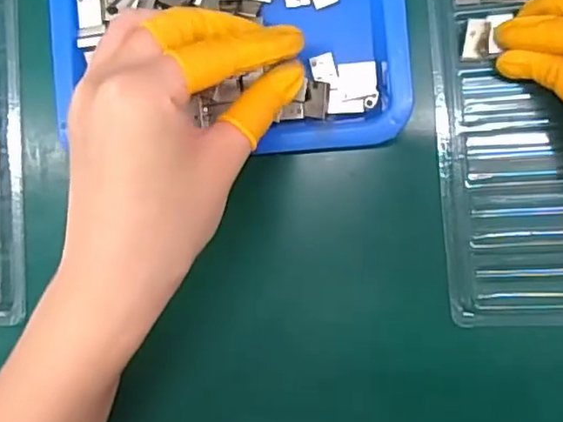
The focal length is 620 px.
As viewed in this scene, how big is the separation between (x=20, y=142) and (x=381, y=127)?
0.197 metres

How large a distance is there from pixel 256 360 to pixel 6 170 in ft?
0.548

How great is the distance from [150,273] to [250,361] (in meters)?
0.123

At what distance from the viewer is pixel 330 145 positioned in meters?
0.282

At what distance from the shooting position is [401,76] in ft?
0.901

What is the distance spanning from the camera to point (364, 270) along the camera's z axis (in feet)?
1.106

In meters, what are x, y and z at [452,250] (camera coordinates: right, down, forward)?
(0.083, 0.018, 0.302)

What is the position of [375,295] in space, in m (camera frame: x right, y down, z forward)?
(0.050, 0.043, 0.334)

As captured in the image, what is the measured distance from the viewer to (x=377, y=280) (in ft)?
1.097

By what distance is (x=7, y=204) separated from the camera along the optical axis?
13.25 inches

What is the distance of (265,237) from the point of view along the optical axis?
350 millimetres

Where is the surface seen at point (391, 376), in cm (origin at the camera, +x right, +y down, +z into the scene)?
(5.6, 8.2, 32.5)

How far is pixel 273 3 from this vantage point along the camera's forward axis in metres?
0.298

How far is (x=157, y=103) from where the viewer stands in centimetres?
21.5

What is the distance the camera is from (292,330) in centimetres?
33.7
